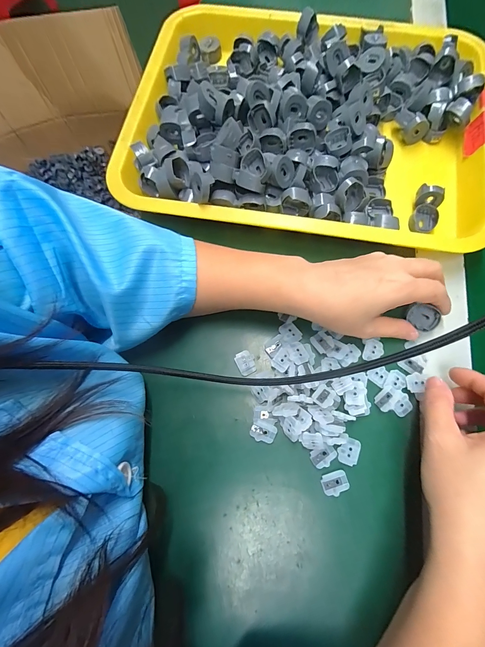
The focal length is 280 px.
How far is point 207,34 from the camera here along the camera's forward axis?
1.287ft

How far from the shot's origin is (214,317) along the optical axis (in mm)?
275

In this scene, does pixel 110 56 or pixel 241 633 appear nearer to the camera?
pixel 241 633

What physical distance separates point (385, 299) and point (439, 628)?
19.8 centimetres

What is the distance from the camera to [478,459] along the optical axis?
0.150 m

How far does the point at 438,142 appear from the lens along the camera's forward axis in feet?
1.058

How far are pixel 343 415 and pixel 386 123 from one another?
344 mm

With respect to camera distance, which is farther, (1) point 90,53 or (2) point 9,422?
(1) point 90,53

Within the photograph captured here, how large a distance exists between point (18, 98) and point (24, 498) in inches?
48.00

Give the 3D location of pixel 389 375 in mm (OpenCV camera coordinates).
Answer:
(135, 49, 238)

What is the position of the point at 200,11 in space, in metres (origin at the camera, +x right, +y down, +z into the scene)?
(-0.046, -0.377, 0.389)

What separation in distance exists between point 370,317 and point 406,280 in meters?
0.038

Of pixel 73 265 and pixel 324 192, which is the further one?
pixel 324 192

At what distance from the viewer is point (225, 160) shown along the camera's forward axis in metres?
0.284

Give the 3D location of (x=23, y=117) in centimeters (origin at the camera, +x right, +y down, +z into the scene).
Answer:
(-66.0, -61.7, 99.6)

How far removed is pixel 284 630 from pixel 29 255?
1.055 feet

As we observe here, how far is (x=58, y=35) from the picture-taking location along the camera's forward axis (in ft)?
2.783

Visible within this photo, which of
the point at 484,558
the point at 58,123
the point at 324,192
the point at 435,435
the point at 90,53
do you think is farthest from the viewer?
the point at 58,123

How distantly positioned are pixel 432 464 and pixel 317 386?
99 millimetres

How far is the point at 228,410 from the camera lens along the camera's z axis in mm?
270

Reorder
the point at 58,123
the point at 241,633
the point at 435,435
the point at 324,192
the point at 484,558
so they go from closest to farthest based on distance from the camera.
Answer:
the point at 484,558
the point at 435,435
the point at 241,633
the point at 324,192
the point at 58,123

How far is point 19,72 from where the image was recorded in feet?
3.017

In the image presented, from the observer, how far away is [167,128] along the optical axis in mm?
324
